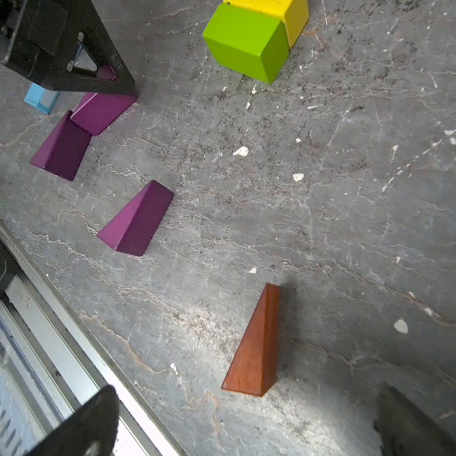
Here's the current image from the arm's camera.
### How far does the hand need to go straight ahead to be even with the green brick? Report lengths in cm.
~18.0 cm

### sideways and vertical correction to aim the gripper at the green brick? Report lengths in cm.
Left by 0.7 cm / up by 12.5 cm

